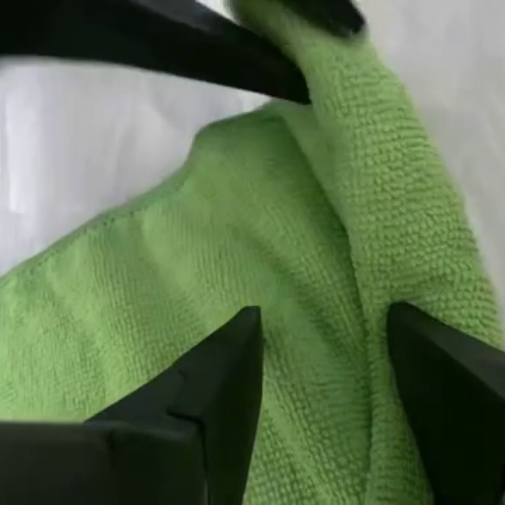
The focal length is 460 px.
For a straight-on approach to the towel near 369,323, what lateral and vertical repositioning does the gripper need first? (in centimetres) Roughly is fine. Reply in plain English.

Shift 1 cm right and 0 cm up.

